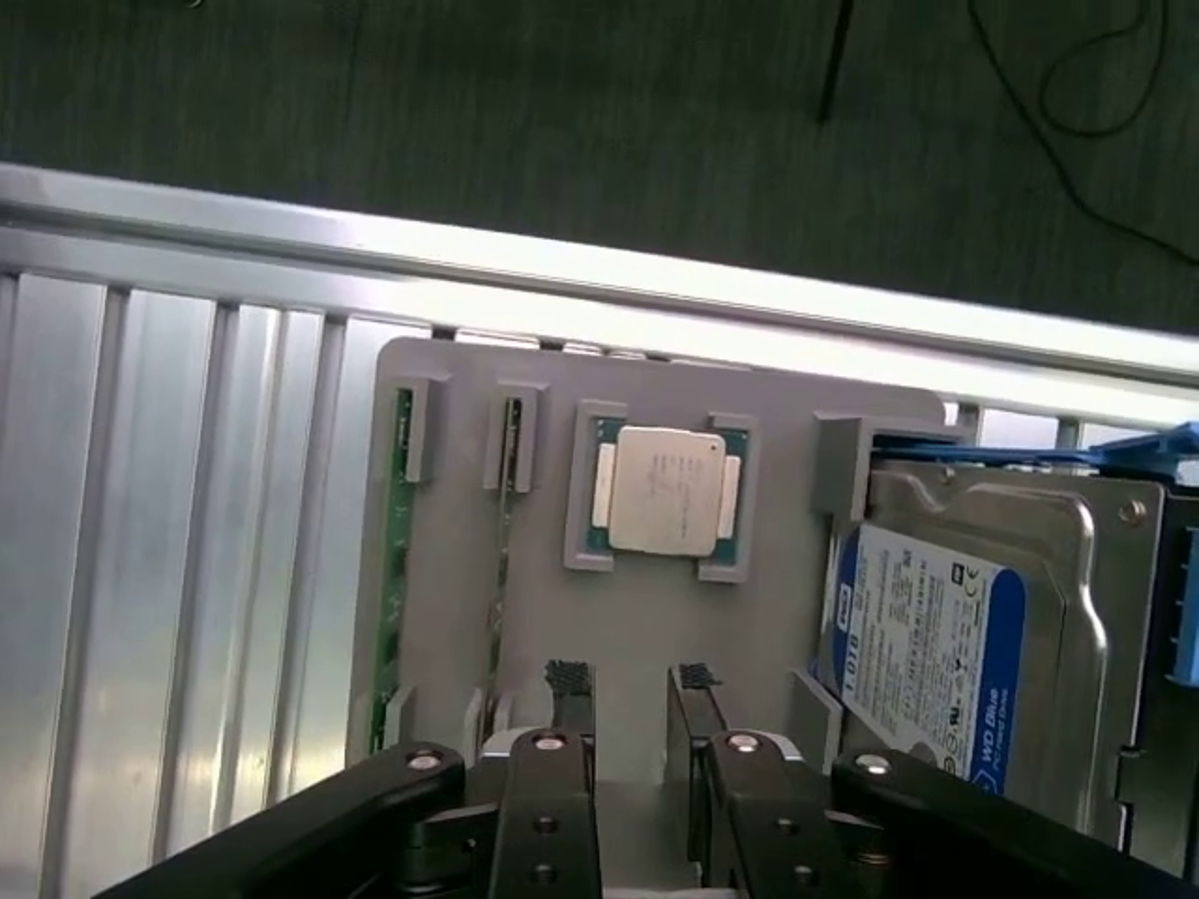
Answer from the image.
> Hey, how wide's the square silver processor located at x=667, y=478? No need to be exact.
37 mm.
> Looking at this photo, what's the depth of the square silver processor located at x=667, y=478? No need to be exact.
253 mm.
